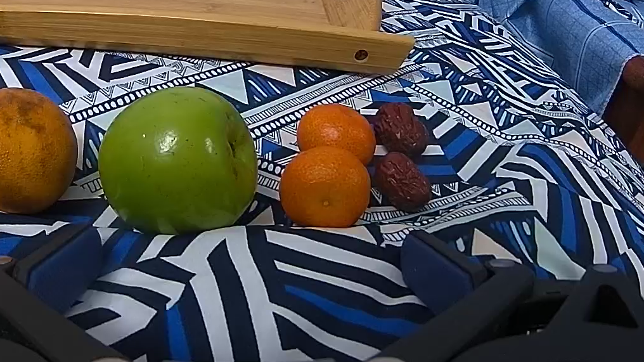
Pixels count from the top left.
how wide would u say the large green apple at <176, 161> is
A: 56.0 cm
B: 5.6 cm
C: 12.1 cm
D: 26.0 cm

B

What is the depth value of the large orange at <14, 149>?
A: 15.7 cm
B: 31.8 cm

A

